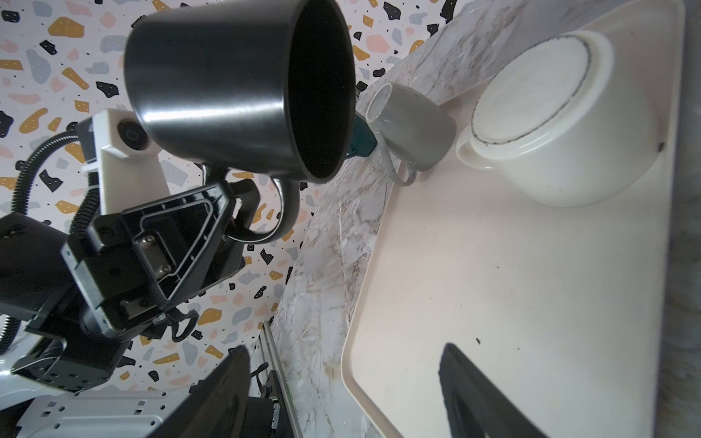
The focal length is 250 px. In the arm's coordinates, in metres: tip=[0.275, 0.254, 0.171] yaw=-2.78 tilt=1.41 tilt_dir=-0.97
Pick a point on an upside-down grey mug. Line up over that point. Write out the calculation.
Upside-down grey mug: at (413, 129)
Going straight down, the gripper lands at: (547, 415)
Offset right in the picture ≈ 0.023 m (measured parallel to the ground, though from here the point appears left of the landing spot)
Offset up in the picture ≈ 0.255 m
Picture right, in the arm's axes = (cos(yaw), sin(yaw)) = (cos(-2.78), sin(-2.78)) = (-0.935, -0.354)
Picture up, in the arm's axes = (-sin(yaw), cos(yaw)) = (0.354, -0.935)
Move = offset right × picture right + offset up × picture up = 0.023 × (-0.935, -0.354) + 0.255 × (0.354, -0.935) = (0.069, -0.247) m
New position = tip + move = (0.275, 0.254) + (0.069, -0.247) = (0.344, 0.007) m
Distance to move = √(0.069² + (-0.247)²) = 0.256 m
Lined up before moving (within 0.02 m)? 0.256 ≥ 0.02, so no
